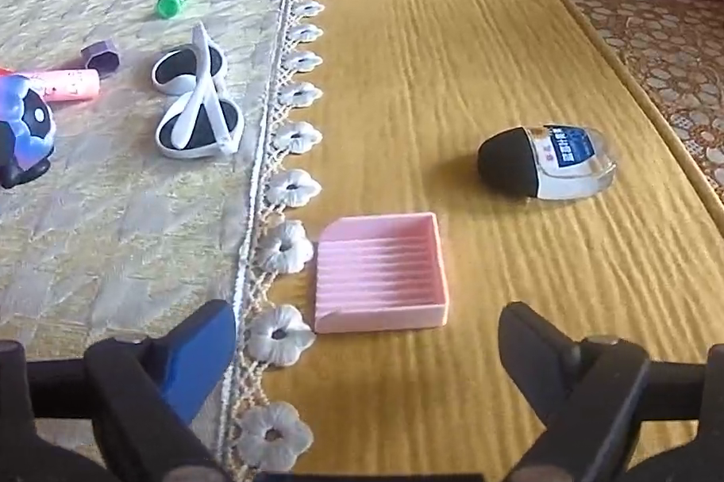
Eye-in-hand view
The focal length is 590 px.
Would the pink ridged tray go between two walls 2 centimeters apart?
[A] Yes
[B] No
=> B
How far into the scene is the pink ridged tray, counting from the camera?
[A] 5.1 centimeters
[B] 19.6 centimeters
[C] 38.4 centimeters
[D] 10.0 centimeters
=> B
